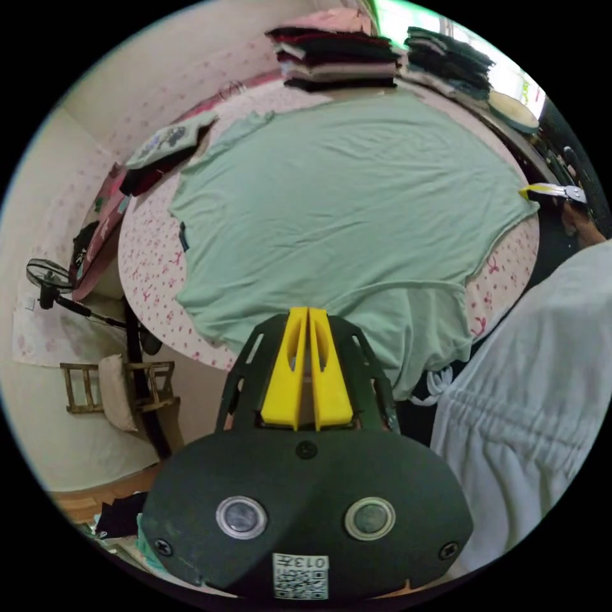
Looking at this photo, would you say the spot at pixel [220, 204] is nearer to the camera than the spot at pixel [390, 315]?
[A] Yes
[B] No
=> [B] No
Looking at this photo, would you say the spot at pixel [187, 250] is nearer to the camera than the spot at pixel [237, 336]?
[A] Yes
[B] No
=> [B] No
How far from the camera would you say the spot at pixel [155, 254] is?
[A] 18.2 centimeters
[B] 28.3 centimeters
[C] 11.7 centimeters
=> [B] 28.3 centimeters
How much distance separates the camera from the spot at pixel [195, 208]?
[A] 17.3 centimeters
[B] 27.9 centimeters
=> [B] 27.9 centimeters
